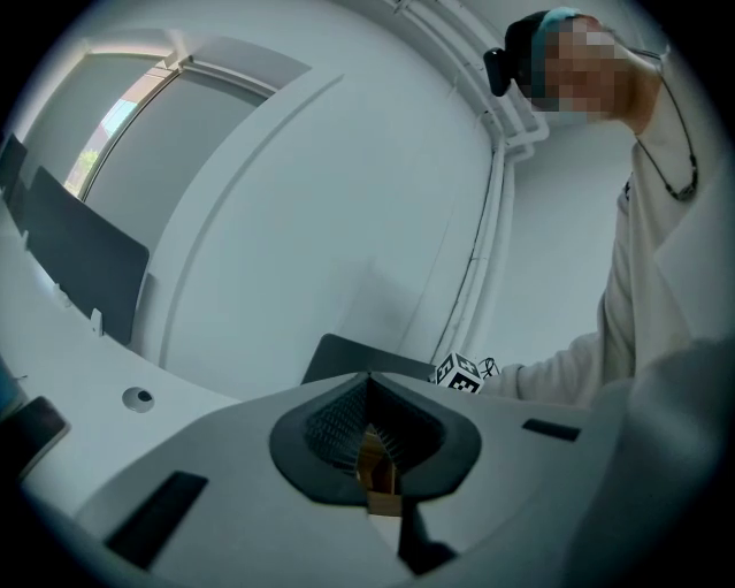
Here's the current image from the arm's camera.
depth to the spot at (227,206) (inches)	13.9
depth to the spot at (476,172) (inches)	32.7
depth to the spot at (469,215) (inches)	32.1
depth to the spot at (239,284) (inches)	15.8
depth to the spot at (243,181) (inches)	14.1
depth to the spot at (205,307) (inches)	14.2
